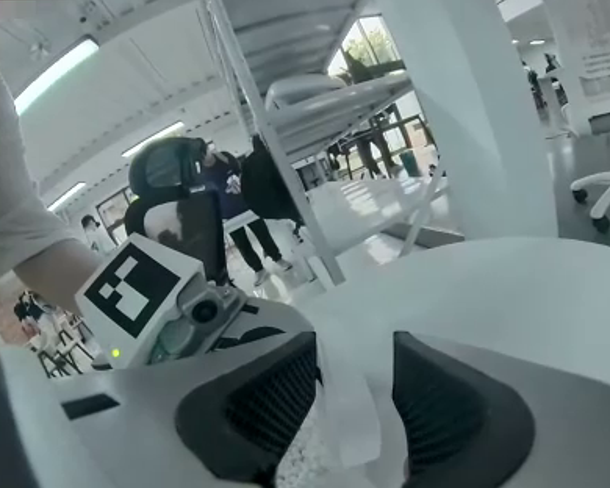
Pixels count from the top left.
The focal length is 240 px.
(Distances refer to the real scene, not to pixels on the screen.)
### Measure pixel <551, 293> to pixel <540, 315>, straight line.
0.030m

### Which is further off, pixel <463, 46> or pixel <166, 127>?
pixel <166, 127>

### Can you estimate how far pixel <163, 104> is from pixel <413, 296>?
4.217m

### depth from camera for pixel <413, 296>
0.277m

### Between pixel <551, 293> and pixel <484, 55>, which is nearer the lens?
pixel <551, 293>

